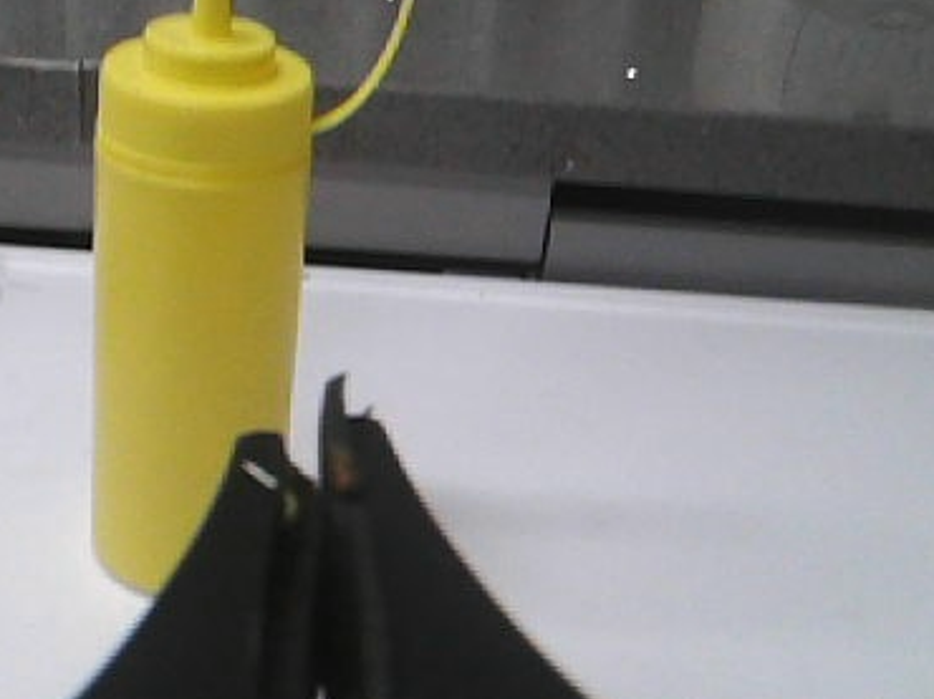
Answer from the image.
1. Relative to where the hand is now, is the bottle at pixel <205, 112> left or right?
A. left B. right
A
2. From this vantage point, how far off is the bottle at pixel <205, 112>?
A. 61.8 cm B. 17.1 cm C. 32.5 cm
C
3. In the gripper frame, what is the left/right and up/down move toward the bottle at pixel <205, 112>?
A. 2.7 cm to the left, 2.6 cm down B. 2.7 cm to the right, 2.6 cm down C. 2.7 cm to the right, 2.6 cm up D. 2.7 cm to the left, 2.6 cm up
A
